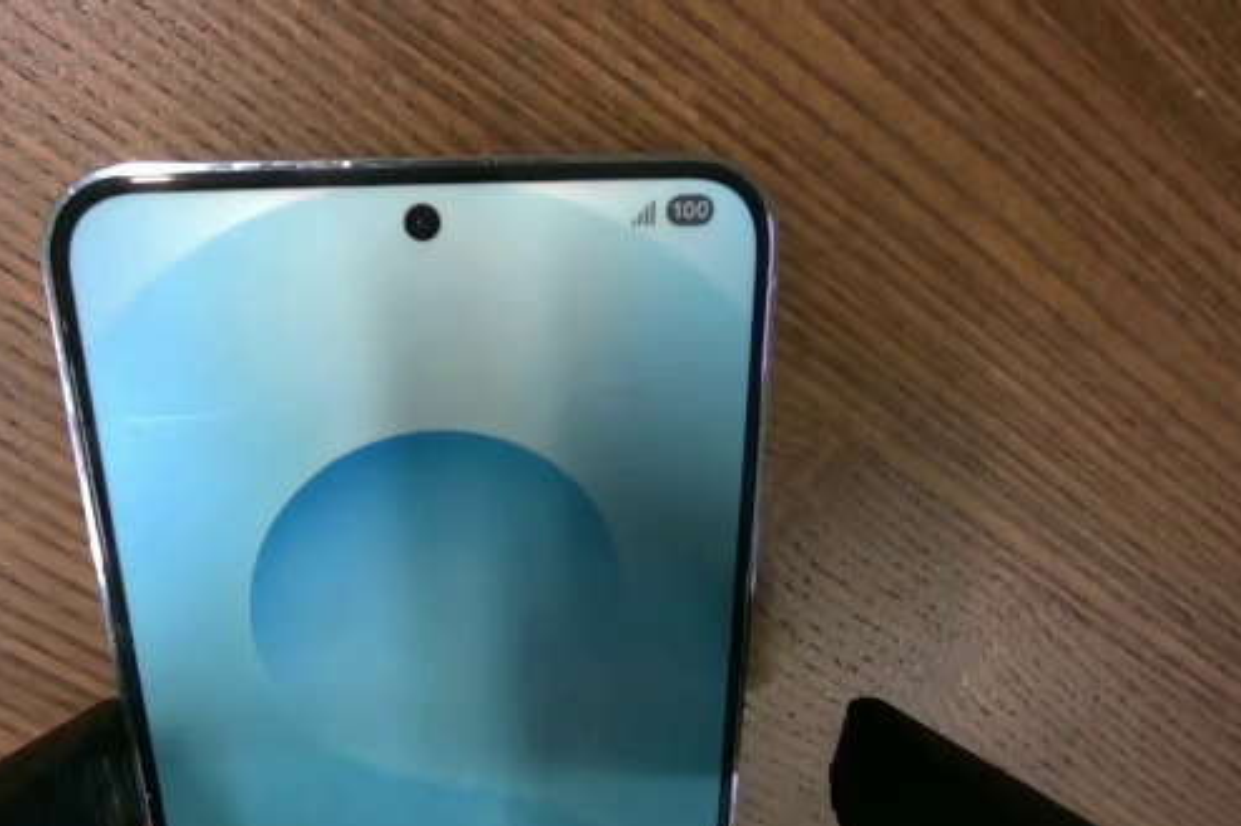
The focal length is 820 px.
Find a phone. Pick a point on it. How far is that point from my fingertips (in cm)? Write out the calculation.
Where the fingertips would meet: pixel (492, 742), depth ~ 9.5 cm
Phone: pixel (415, 360), depth ~ 8.5 cm
Forward = object depth - fingertip depth = 8.5 - 9.5 = -1.0 cm
Right of the fingertips ~ -0.8 cm
Down from the fingertips ~ -4.4 cm
Distance = sqrt(forward**2 + right**2 + down**2) = sqrt((-1.0)**2 + (-0.8)**2 + (-4.4)**2) = 4.6 cm
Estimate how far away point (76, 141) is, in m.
0.080
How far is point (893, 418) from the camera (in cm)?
10.0
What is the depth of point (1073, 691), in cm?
11.5
